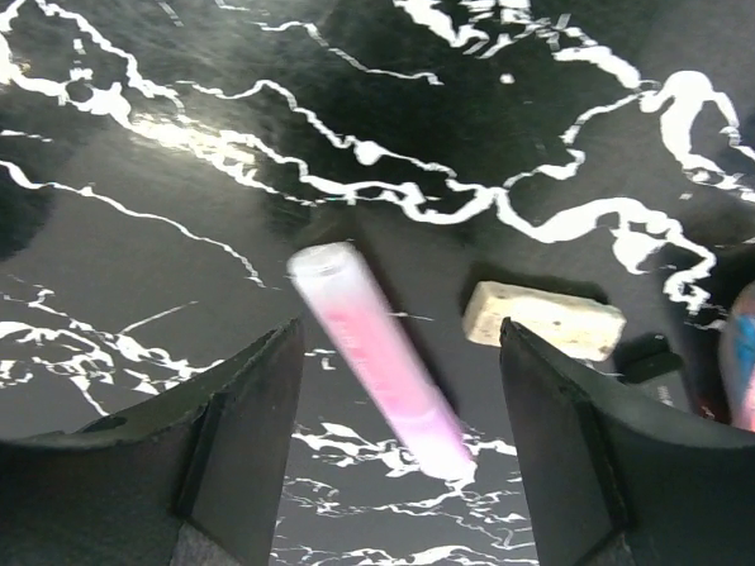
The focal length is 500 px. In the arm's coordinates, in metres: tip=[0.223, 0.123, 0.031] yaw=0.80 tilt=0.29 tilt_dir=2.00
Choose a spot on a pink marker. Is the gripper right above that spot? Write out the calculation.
Pink marker: at (332, 277)
Spot straight below the gripper: (390, 281)
Error right in the picture ≈ -0.019 m
Error up in the picture ≈ 0.012 m
Picture right, in the arm's axes = (cos(yaw), sin(yaw)) = (cos(0.80), sin(0.80)) = (0.697, 0.717)
Picture up, in the arm's axes = (-sin(yaw), cos(yaw)) = (-0.717, 0.697)
Move = error right × picture right + error up × picture up = -0.019 × (0.697, 0.717) + 0.012 × (-0.717, 0.697) = (-0.022, -0.005) m
New position = tip + move = (0.223, 0.123) + (-0.022, -0.005) = (0.201, 0.118) m
Distance to move = √((-0.022)² + (-0.005)²) = 0.023 m
Lined up (within 0.02 m)? 0.023 ≥ 0.02, so no
